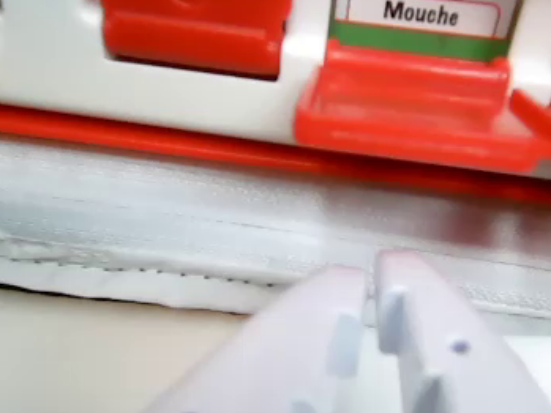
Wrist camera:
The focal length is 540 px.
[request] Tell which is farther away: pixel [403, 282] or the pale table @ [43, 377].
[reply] The pale table @ [43, 377] is more distant.
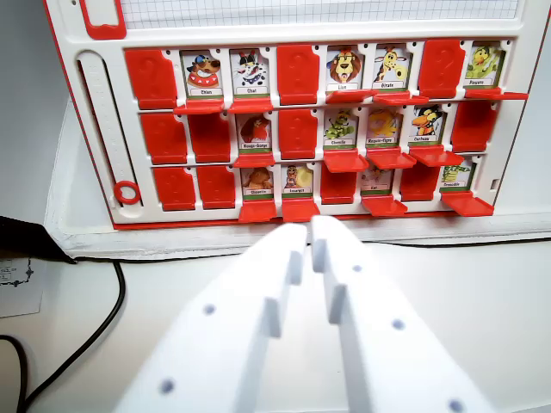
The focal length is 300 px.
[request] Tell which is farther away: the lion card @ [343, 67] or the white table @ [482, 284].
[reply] The white table is more distant.
